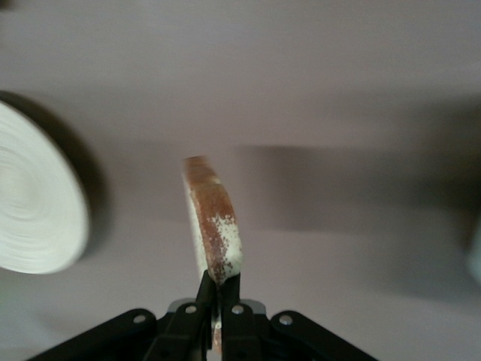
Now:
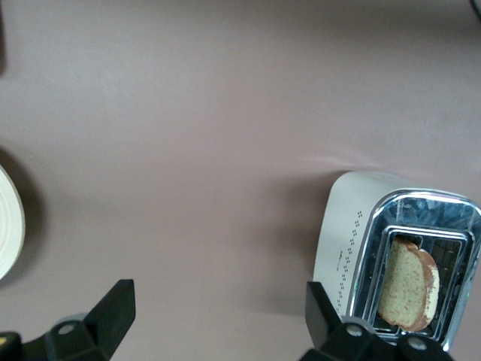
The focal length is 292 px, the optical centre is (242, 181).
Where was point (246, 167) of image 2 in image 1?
[361, 89]
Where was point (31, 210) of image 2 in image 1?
[88, 174]
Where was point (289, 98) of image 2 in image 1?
out of view
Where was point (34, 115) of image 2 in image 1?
[59, 52]
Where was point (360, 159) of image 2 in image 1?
out of view
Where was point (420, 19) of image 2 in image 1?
out of view
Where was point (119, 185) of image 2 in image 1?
[179, 135]
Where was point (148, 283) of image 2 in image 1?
hidden
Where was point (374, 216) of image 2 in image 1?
out of view
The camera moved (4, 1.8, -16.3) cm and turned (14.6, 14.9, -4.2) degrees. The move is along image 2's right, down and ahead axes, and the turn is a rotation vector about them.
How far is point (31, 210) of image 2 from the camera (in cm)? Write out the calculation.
Same point in image 1: (88, 174)
Lens distortion: small
With the camera's turn undone = (88, 174) rotated by (-14.6, -14.9, 4.2) degrees = (-35, 239)
Disparity in x = -35 − 31 = -66 px
Pixels from centre = -35 − 242 = -277 px
Depth = (focal length × move right − pixels from centre × move ahead) ÷ disparity = (292 × 4 − (-277) × (-16.3)) ÷ (-66) = (1168 − 4515.1) ÷ (-66) = -3347.1 ÷ (-66) = 50.7 cm
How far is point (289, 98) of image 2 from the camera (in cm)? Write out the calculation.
Same point in image 1: out of view, so can't triangulate
Estimated depth ≈ 49.9 cm
